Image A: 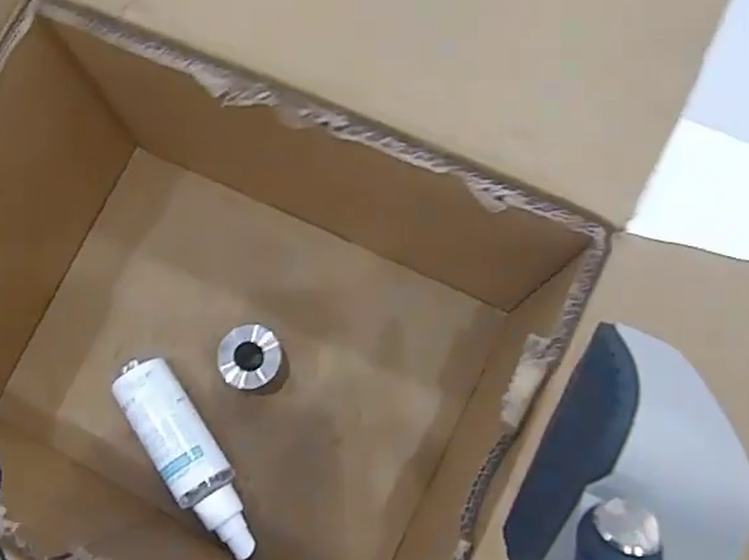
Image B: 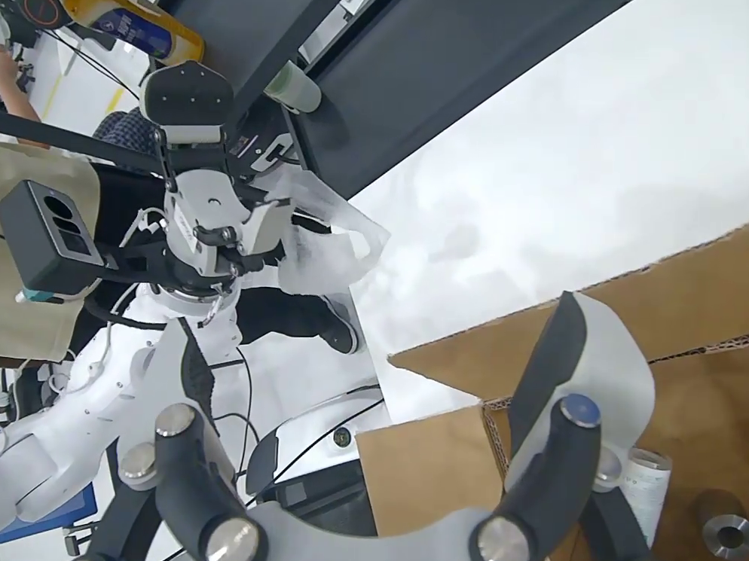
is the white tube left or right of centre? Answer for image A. Left
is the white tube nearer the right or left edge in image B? Right
